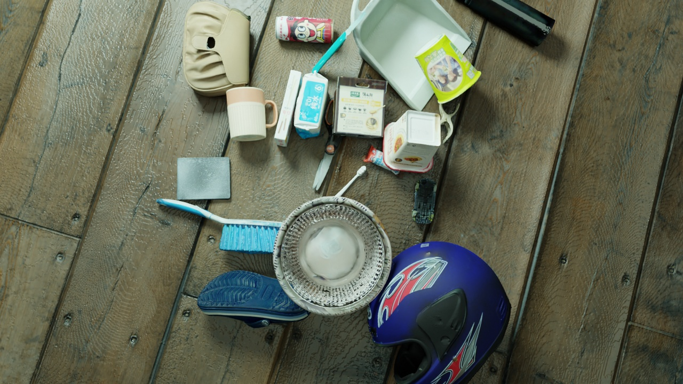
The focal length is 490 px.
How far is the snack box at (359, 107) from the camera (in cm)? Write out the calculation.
Edges: (359, 78), (359, 136)
Actual span ≈ 13.1 cm
Apparent span = 136 − 78 = 58 px
Distance from the camera = focal length × actual span / apparent span = 490 × 13.1 / 58 = 110.7 cm
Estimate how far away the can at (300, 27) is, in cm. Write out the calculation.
Edges: (275, 27), (333, 31)
Actual span ≈ 13.4 cm
Apparent span = √((333 − 275)² + (31 − 27)²) = 58 px
Distance from the camera = focal length × actual span / apparent span = 490 × 13.4 / 58 = 113.2 cm
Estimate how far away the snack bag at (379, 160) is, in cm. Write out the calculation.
Edges: (366, 155), (399, 172)
Actual span ≈ 8.6 cm
Apparent span = √((399 − 366)² + (172 − 155)²) = 37 px
Distance from the camera = focal length × actual span / apparent span = 490 × 8.6 / 37 = 113.9 cm
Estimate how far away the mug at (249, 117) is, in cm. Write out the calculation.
Edges: (252, 86), (252, 141)
Actual span ≈ 12.2 cm
Apparent span = 141 − 86 = 55 px
Distance from the camera = focal length × actual span / apparent span = 490 × 12.2 / 55 = 108.7 cm
